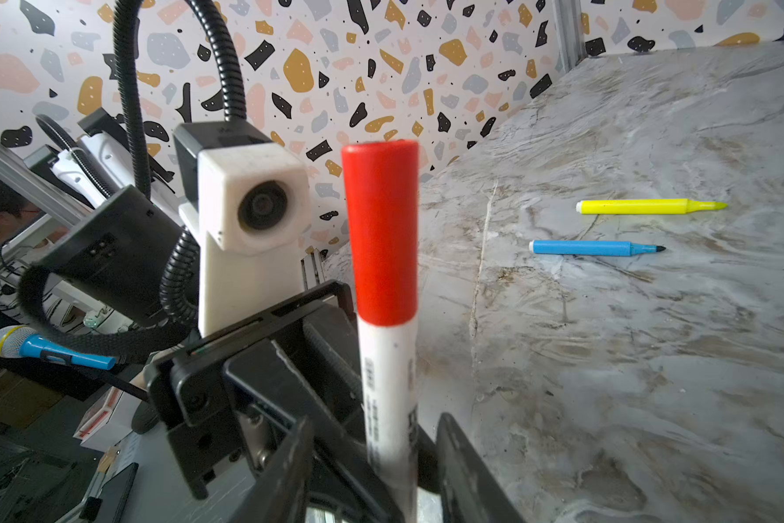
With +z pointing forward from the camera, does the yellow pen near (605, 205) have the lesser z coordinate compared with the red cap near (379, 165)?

no

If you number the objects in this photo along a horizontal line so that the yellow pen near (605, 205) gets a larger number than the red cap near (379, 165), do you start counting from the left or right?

left

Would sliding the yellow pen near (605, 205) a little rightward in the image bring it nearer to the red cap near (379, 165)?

no

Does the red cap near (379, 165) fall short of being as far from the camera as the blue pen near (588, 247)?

yes

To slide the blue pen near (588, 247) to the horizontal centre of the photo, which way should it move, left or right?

left

